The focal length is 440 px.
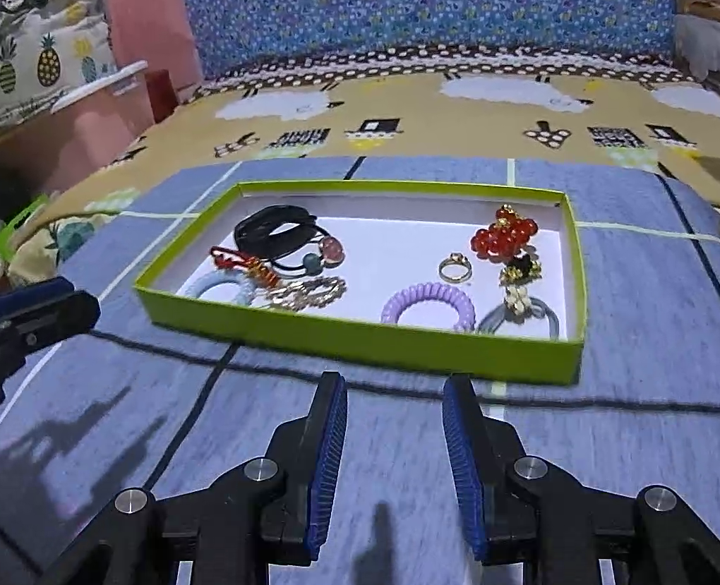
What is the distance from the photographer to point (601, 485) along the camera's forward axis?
154 mm

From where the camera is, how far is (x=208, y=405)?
224mm

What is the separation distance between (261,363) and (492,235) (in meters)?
0.175

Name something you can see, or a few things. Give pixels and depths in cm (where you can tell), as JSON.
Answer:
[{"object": "black cable", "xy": [641, 404]}, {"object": "black band", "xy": [272, 226]}, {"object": "gold hair clip", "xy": [310, 291], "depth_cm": 28.5}, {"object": "gold ring", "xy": [455, 269]}, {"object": "green-walled tray", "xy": [366, 344], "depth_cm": 22.2}, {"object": "light blue coil tie", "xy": [214, 290]}]

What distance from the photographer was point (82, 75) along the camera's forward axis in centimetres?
86.2

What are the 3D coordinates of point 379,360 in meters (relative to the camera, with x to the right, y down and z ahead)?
(0.010, 0.036, 0.227)

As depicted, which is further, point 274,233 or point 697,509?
point 274,233

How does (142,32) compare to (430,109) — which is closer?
(430,109)

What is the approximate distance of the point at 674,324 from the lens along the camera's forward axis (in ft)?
0.689

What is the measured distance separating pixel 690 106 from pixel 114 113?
1.455 metres

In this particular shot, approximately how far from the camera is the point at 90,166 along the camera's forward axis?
943 mm

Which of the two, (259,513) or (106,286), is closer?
(259,513)

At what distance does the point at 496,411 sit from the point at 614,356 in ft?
0.248

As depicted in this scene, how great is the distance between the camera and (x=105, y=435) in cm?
21.3

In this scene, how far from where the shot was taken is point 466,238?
1.015 ft

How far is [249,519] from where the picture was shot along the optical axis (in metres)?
0.066

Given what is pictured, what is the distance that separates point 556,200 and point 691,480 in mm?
213

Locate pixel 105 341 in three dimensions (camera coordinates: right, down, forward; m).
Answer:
(-0.187, 0.037, 0.278)
